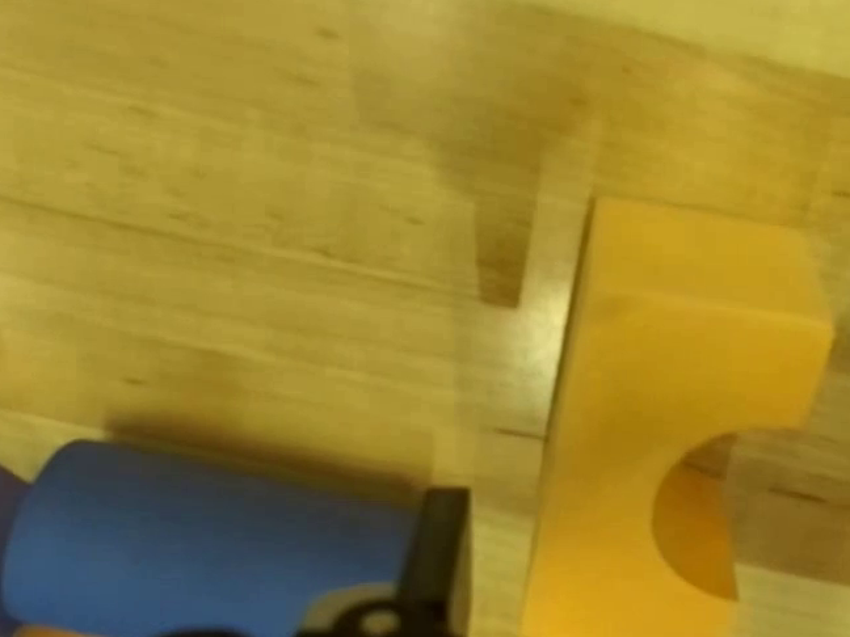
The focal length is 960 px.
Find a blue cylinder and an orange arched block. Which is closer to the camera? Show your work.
Blue cylinder: at (165, 544), depth ≈ 18.0 cm
Orange arched block: at (701, 319), depth ≈ 13.9 cm
Depths: 13.9 < 18.0
Closer: orange arched block
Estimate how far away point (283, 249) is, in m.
0.183
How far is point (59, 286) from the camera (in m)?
0.190
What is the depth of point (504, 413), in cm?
19.9
